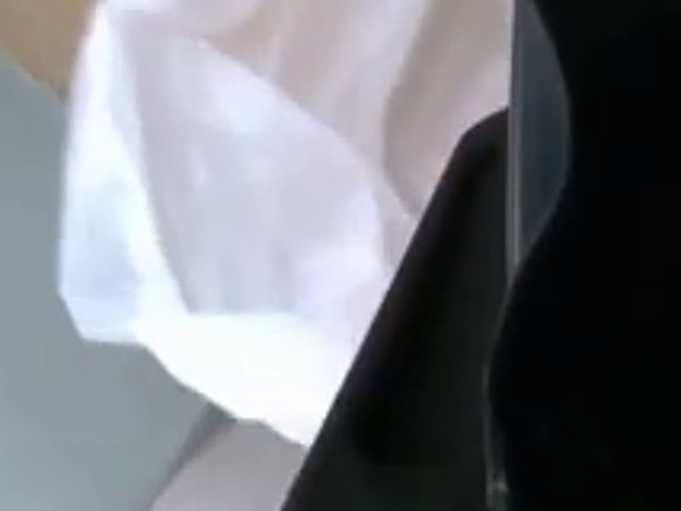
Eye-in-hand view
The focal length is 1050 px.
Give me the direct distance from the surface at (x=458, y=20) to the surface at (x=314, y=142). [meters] 0.068
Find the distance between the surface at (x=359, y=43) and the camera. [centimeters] 36.1
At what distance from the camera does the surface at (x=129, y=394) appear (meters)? 1.407
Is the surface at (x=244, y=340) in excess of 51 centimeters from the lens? No.
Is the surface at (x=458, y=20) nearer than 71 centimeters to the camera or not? Yes.
